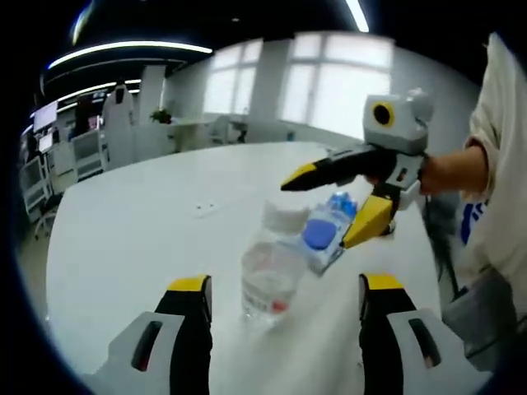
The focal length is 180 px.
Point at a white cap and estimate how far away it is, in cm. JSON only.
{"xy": [286, 209], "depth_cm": 11.4}
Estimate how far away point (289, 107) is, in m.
2.573
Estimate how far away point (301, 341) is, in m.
0.174
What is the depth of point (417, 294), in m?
0.245
